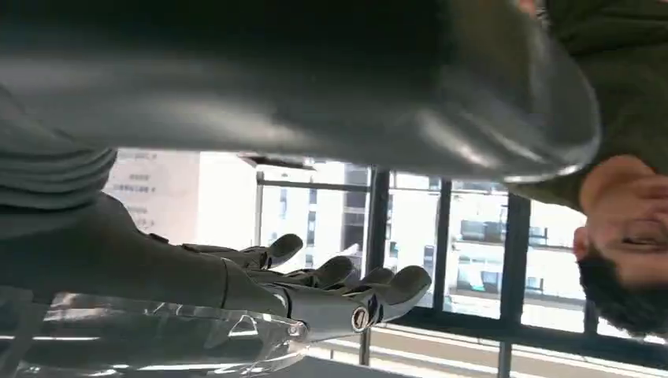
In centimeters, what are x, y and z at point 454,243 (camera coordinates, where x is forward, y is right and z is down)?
(305.1, 107.8, 46.9)

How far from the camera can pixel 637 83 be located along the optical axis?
62.0 centimetres

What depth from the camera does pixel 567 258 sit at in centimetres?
278.9

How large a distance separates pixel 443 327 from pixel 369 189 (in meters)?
1.390

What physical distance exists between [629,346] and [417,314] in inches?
62.25

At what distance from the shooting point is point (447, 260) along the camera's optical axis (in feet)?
10.008

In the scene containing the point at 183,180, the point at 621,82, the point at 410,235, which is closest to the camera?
the point at 621,82

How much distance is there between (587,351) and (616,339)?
23.3cm

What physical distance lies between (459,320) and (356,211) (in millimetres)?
1335

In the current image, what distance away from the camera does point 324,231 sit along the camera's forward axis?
3.483m

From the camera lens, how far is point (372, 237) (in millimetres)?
3178

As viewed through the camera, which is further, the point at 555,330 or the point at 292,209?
the point at 292,209

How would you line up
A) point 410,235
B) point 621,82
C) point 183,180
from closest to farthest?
point 621,82 < point 183,180 < point 410,235

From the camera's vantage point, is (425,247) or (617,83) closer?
(617,83)

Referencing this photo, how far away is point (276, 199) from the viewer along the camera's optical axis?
142.70 inches

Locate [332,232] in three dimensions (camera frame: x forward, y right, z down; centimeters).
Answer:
(346.2, -2.6, 41.8)

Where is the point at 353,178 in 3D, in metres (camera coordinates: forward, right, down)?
(3.433, 0.187, -0.132)

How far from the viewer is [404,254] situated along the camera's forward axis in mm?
3186

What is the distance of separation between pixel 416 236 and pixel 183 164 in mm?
2088

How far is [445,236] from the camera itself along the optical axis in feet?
10.029

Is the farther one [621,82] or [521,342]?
[521,342]

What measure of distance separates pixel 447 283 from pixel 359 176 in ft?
4.230

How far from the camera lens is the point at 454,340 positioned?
288.3 centimetres
